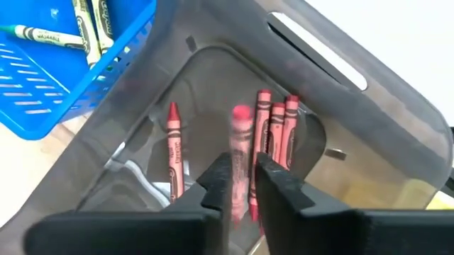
With respect to the gripper tips, the lateral displacement of the red crayon at (174, 123) is 2 inches left.
On the wrist cam picture, the blue bin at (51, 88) is away from where the fingers aim, vertically, by 1 inch up.
Measured sideways from the fingers, the position of the blue bin is 5 inches left.
Counting only the direction the gripper points, the blue bin is ahead of the jaw tips by 2 inches.
In the pointing direction, the distance still to close between the jaws and the red crayon at (174, 123) is 2 inches.
